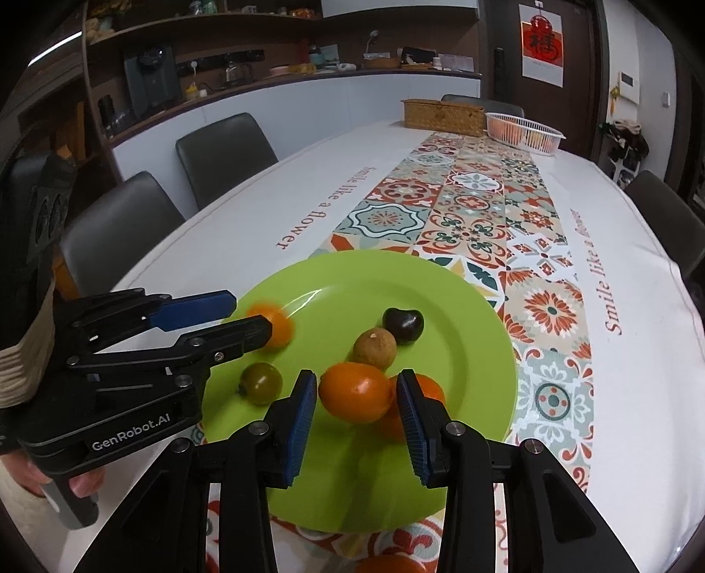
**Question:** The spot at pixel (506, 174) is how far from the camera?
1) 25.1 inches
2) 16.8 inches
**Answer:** 2)

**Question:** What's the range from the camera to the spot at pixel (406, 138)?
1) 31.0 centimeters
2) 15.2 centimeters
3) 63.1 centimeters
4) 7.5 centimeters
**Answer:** 3)

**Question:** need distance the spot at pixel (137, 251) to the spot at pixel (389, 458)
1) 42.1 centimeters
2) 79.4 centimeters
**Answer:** 2)

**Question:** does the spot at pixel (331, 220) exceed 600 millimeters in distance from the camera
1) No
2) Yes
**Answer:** 1)

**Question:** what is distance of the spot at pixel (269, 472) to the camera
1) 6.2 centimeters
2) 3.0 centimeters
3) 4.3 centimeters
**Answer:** 1)

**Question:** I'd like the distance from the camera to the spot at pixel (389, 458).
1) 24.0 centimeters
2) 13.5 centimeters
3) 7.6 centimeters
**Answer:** 2)

